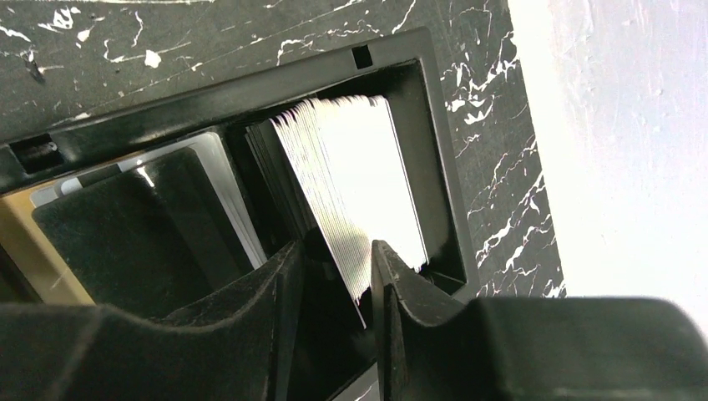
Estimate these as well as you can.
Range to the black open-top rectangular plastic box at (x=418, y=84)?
roughly 17.6 cm
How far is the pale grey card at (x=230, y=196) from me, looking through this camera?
roughly 16.3 cm
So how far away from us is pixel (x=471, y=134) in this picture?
roughly 27.3 cm
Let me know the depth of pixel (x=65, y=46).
roughly 13.5 cm
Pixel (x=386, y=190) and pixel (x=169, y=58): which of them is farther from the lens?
pixel (x=386, y=190)
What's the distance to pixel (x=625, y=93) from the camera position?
roughly 27.4 cm
